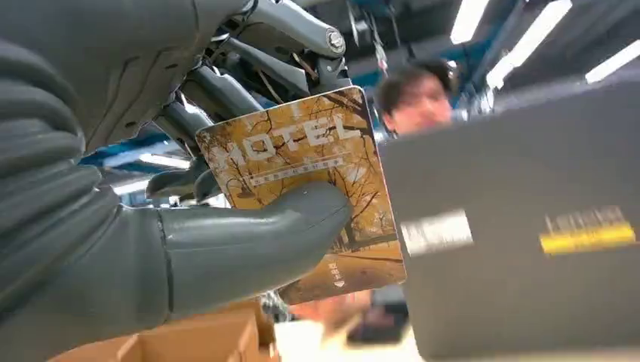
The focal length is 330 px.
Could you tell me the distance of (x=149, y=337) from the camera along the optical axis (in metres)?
0.234

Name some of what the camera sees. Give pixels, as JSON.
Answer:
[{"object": "hotel card", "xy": [309, 182]}]
